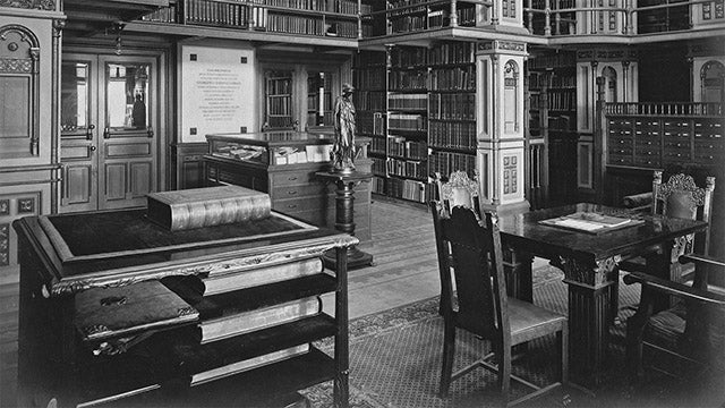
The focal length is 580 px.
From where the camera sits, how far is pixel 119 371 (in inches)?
67.8

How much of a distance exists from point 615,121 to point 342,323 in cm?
730

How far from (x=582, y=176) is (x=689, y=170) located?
3650mm

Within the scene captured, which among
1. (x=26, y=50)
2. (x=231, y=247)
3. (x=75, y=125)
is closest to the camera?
(x=231, y=247)

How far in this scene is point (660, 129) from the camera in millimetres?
7695

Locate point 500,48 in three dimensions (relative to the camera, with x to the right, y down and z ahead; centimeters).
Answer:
(192, -217, 808)

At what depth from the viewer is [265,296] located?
1.79m

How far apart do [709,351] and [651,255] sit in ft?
3.45

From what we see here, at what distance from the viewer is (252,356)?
1785 millimetres

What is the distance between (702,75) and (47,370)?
10.3 m

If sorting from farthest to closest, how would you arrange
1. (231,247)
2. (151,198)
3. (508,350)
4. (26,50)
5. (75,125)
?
1. (75,125)
2. (26,50)
3. (508,350)
4. (151,198)
5. (231,247)

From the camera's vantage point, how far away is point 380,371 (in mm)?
3256

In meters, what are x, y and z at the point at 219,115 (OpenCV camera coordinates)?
(-2.24, -1.39, 9.05)

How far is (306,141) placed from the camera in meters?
6.11

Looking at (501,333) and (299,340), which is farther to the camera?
(501,333)

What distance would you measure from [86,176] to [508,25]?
6290 millimetres

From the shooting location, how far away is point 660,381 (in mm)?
3047

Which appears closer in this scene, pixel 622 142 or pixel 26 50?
pixel 26 50

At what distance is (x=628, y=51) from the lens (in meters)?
10.2

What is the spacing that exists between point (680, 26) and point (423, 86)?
4581 millimetres

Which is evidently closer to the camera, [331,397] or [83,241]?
[83,241]

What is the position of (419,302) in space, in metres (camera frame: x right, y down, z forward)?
(0.45, 0.77, 4.57)

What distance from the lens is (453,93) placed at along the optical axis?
345 inches
